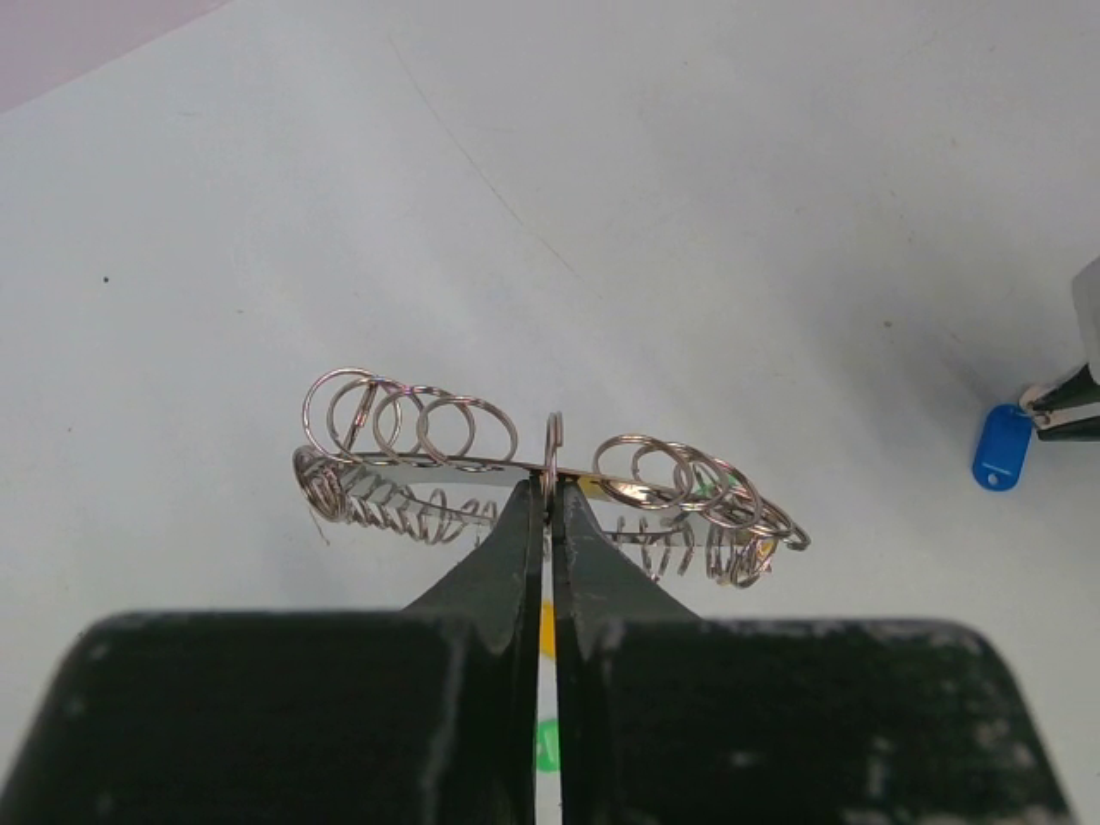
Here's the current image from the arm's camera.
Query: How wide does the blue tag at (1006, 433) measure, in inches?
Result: About 0.9 inches across.
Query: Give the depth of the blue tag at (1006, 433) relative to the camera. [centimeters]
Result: It's roughly 35.3 centimeters from the lens.
